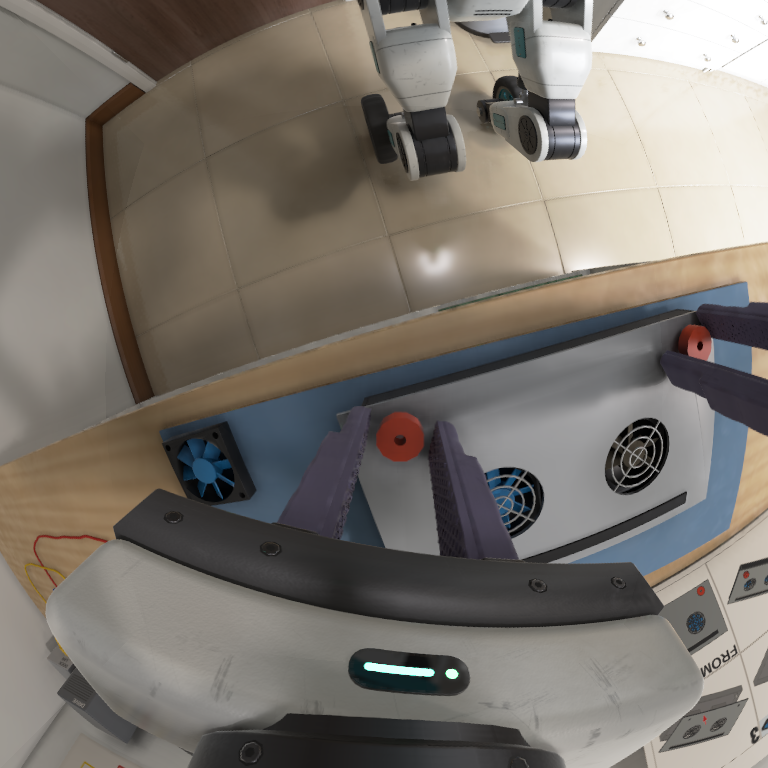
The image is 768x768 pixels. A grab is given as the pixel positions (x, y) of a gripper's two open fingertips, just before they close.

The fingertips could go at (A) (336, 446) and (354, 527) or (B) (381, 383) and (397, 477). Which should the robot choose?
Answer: B

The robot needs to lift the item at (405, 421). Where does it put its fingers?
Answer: [[360, 429], [440, 432]]

